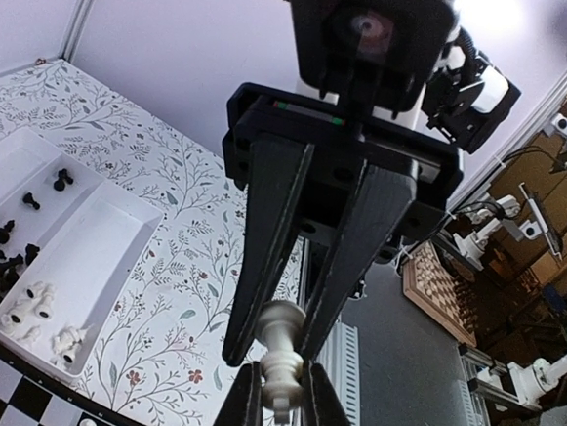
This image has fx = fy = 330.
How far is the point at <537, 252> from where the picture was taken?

357.6 cm

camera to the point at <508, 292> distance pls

369.6 cm

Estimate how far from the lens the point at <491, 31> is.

54.4 cm

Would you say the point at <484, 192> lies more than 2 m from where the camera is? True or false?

false

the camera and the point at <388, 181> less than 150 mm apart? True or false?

true

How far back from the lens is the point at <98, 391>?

26.1 cm

